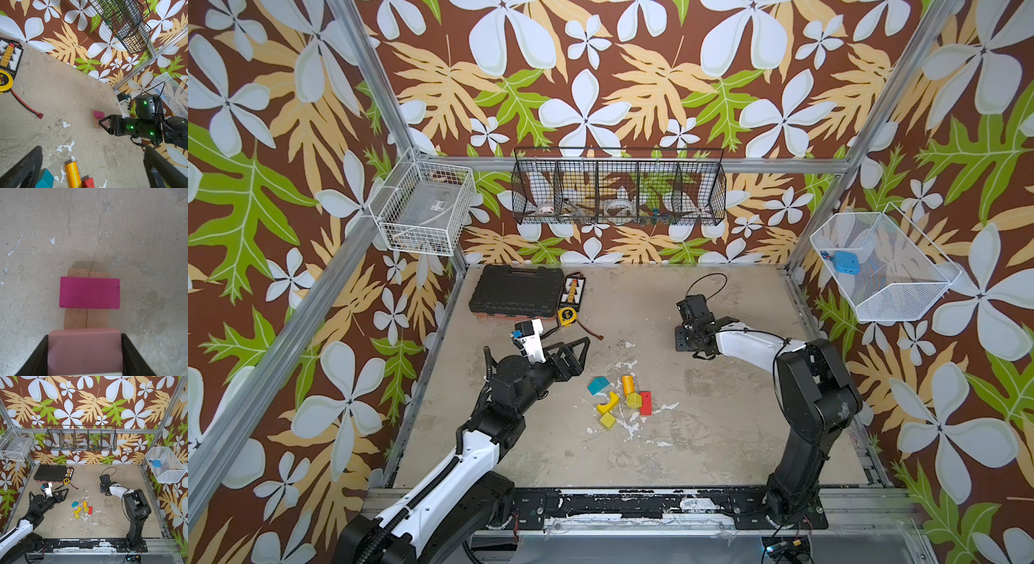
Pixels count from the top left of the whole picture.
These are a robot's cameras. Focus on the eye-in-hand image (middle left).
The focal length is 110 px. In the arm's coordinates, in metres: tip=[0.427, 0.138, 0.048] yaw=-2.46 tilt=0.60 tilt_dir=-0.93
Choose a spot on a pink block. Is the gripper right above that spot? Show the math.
Pink block: at (84, 352)
Spot straight below the gripper: (81, 341)
Gap right in the image ≈ 0.001 m
Gap up in the image ≈ -0.002 m
Image right, in the arm's axes = (cos(yaw), sin(yaw)) = (cos(-2.46), sin(-2.46)) = (-0.777, -0.630)
Image up, in the arm's axes = (-sin(yaw), cos(yaw)) = (0.630, -0.777)
Move = gap right × image right + gap up × image up = 0.001 × (-0.777, -0.630) + (-0.002) × (0.630, -0.777) = (-0.002, 0.001) m
New position = tip + move = (0.427, 0.138) + (-0.002, 0.001) = (0.425, 0.139) m
Distance to move = √((-0.002)² + 0.001²) = 0.002 m
Lined up (within 0.02 m)? 0.002 < 0.02, so yes
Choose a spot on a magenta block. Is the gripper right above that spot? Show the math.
Magenta block: at (89, 292)
Spot straight below the gripper: (81, 341)
Gap right in the image ≈ 0.007 m
Gap up in the image ≈ 0.041 m
Image right, in the arm's axes = (cos(yaw), sin(yaw)) = (cos(-2.46), sin(-2.46)) = (-0.777, -0.630)
Image up, in the arm's axes = (-sin(yaw), cos(yaw)) = (0.630, -0.777)
Move = gap right × image right + gap up × image up = 0.007 × (-0.777, -0.630) + 0.041 × (0.630, -0.777) = (0.020, -0.036) m
New position = tip + move = (0.427, 0.138) + (0.020, -0.036) = (0.447, 0.102) m
Distance to move = √(0.020² + (-0.036)²) = 0.041 m
Lined up (within 0.02 m)? 0.041 ≥ 0.02, so no
